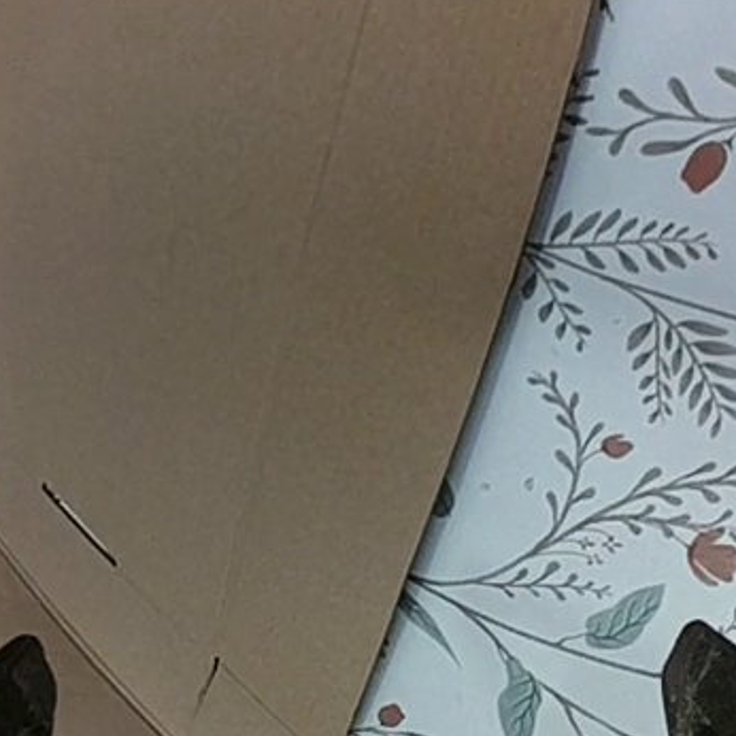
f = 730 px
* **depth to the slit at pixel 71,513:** 29 centimetres
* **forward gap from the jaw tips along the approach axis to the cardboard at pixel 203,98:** 16 centimetres
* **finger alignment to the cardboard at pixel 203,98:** 4 centimetres left, 6 centimetres up
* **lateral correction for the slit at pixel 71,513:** left
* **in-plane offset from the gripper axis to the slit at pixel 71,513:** 12 centimetres left, 11 centimetres down
